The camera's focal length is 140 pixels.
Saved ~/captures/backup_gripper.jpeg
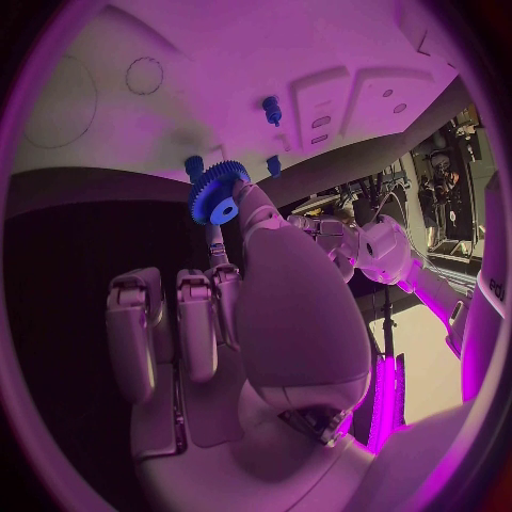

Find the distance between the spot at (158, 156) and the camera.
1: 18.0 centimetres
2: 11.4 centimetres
2

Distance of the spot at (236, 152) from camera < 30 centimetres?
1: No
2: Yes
2

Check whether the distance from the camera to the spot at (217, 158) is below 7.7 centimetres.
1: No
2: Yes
1

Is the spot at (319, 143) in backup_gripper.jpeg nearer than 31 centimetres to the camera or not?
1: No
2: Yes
2

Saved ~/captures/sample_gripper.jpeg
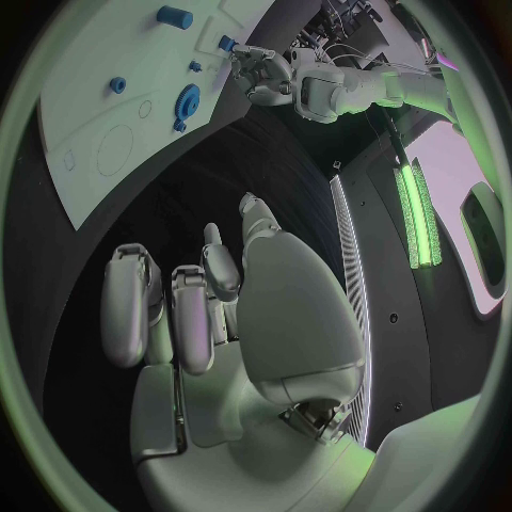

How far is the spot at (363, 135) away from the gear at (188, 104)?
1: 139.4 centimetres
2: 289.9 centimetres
2

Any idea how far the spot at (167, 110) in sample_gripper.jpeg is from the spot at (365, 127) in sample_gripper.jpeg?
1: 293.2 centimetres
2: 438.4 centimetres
1

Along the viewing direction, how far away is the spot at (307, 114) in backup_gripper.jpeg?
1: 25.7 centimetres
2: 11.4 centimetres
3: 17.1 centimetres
2

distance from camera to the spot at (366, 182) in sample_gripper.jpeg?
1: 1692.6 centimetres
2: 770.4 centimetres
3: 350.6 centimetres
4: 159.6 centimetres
4

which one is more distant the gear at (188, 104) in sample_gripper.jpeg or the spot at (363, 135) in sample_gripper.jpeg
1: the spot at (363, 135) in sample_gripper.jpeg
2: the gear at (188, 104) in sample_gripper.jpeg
1

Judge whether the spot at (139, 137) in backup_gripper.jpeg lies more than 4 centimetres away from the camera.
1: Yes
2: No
1

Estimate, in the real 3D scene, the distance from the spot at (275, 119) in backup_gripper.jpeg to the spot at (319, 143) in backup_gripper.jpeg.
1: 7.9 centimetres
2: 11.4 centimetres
2

